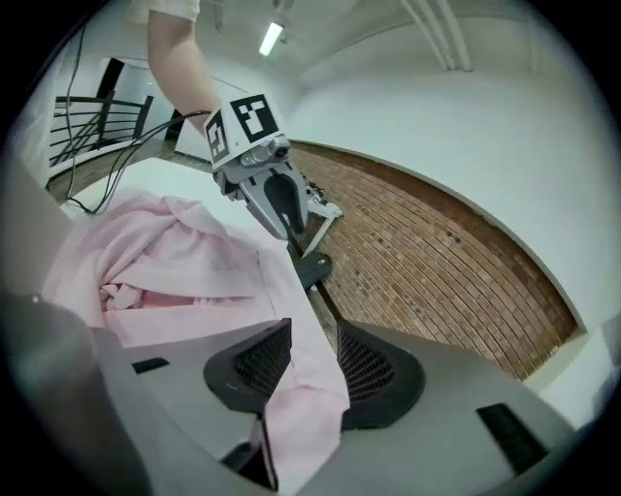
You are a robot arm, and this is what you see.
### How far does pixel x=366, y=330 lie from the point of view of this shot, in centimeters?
around 7.4 centimeters

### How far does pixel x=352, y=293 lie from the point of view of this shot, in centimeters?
around 126.5 centimeters

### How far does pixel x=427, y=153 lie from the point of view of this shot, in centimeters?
around 78.7 centimeters

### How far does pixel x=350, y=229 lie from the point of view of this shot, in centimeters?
around 139.5 centimeters

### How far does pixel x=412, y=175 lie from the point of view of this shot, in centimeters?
around 96.6 centimeters

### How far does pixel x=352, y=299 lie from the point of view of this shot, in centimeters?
around 125.4 centimeters

